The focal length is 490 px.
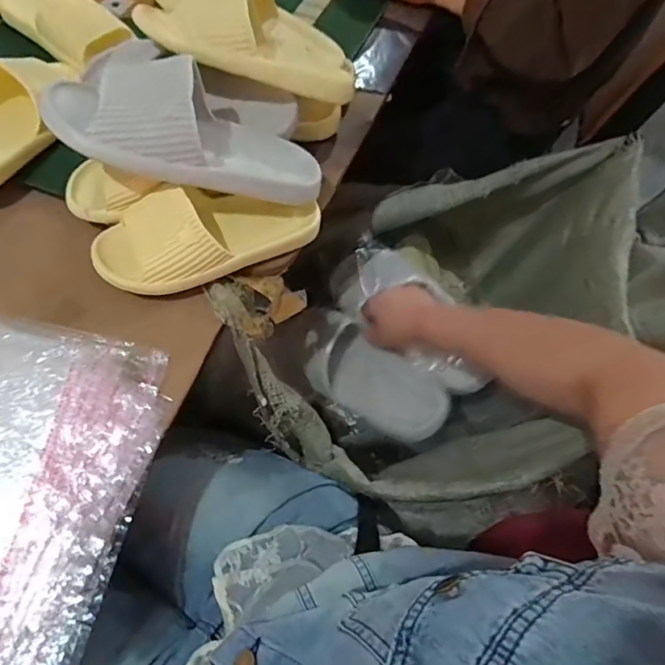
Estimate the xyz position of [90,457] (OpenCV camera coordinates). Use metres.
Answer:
(-0.213, 0.111, 0.397)

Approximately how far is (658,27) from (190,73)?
813 millimetres

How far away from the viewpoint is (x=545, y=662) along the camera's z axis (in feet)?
0.690

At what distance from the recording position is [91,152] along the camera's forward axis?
457 millimetres

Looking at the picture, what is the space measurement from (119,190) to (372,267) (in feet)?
1.167

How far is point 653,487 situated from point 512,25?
2.304ft

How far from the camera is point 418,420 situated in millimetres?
629

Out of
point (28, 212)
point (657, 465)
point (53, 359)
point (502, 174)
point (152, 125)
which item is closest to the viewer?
point (657, 465)

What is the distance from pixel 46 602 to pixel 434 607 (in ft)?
1.018

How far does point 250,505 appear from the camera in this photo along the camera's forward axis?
553 mm

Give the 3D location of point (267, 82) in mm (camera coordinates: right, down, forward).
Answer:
(-77, -274, 567)

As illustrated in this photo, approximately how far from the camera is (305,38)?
666 mm

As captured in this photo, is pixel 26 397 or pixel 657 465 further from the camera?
pixel 26 397

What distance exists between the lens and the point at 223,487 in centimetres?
55.0

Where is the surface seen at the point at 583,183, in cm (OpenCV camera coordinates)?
(34.2, -20.1, 75.9)

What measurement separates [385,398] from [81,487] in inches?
15.25

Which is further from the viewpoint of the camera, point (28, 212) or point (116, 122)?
point (28, 212)

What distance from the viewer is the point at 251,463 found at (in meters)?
0.574

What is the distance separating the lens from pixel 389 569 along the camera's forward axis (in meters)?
0.375

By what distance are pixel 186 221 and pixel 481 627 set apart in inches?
16.76

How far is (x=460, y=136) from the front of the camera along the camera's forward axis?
2.980 feet

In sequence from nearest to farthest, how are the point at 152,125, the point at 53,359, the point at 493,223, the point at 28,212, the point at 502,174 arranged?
the point at 53,359 → the point at 152,125 → the point at 28,212 → the point at 502,174 → the point at 493,223

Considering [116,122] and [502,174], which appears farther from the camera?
[502,174]
